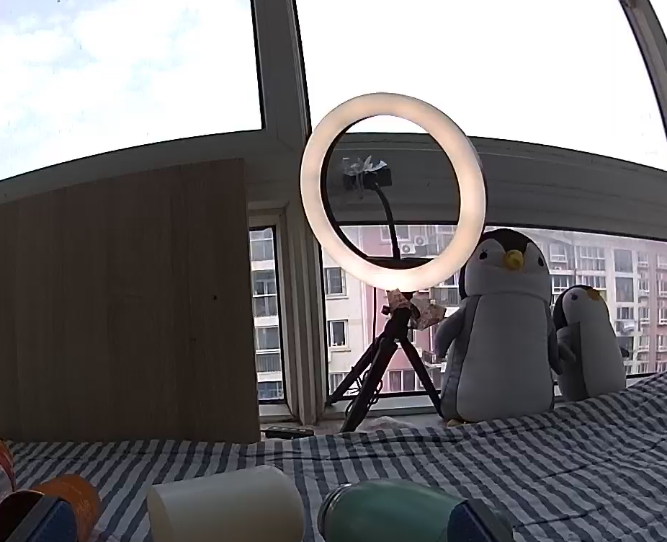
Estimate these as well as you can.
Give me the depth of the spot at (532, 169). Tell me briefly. The estimated depth of the spot at (532, 169) from the camera is 69.7 cm.
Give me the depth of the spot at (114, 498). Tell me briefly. The estimated depth of the spot at (114, 498) from the camera is 35.5 cm.
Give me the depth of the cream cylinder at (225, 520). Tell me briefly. The estimated depth of the cream cylinder at (225, 520) from the camera is 23.4 cm.
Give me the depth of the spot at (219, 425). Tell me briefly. The estimated depth of the spot at (219, 425) from the camera is 55.8 cm.
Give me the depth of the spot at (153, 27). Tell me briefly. The estimated depth of the spot at (153, 27) from the camera is 69.5 cm.
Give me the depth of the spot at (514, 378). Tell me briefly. The estimated depth of the spot at (514, 378) from the camera is 59.2 cm.
